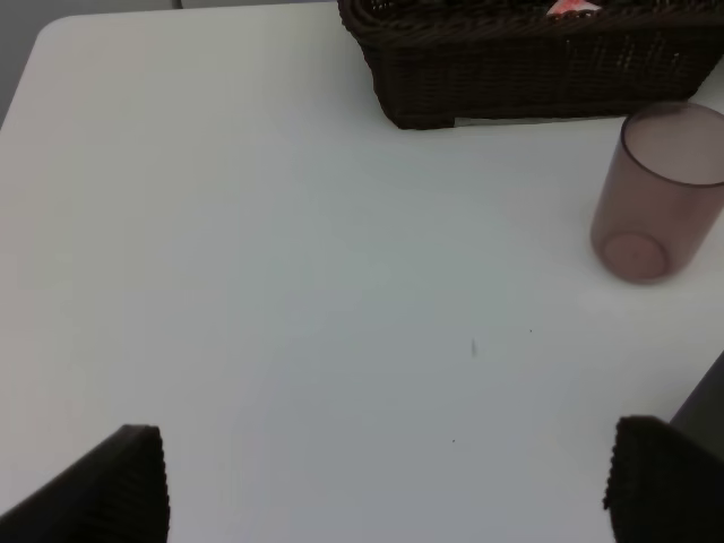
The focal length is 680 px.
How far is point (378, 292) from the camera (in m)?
0.46
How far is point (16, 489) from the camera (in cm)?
38.4
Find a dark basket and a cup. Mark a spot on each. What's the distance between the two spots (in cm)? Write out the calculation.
Dark basket: at (531, 69), depth ≈ 50.6 cm
Cup: at (657, 192), depth ≈ 39.2 cm
Offset across the image ≈ 11.3 cm
Depth offset = 50.6 - 39.2 = 11.4 cm
Total distance = √(offset across the image² + depth offset²) = √(11.3² + 11.4²) = 16.1 cm
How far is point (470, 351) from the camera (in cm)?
43.2
